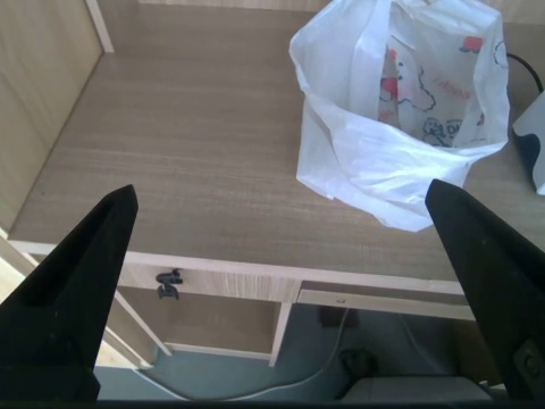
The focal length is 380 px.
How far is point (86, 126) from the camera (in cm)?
47.2
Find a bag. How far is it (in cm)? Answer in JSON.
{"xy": [400, 61], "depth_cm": 50.5}
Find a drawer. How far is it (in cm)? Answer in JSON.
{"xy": [211, 283], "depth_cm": 46.1}
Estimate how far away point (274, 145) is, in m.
0.457
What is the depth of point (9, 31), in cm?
36.5
